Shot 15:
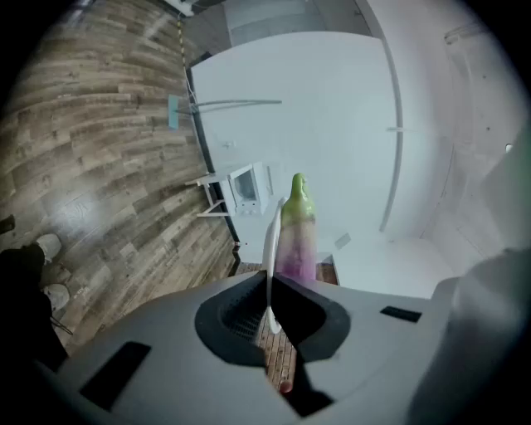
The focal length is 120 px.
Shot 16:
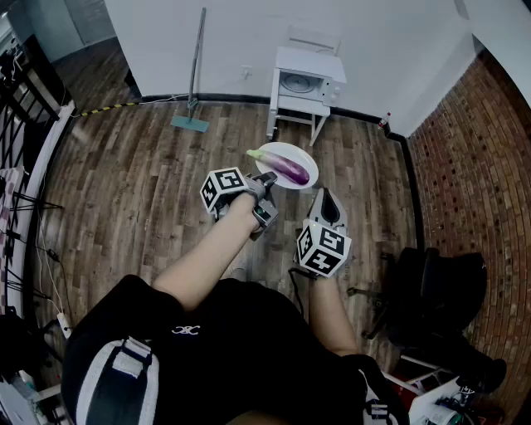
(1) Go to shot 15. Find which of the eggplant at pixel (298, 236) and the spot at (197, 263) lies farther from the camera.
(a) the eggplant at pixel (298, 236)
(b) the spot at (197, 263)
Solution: b
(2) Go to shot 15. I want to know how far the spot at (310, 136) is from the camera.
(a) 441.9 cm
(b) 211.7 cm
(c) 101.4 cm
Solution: c
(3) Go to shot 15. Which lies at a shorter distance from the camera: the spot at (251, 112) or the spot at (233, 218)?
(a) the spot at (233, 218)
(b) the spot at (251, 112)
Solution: b
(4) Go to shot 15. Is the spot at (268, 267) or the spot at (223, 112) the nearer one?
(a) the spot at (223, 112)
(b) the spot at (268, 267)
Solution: b
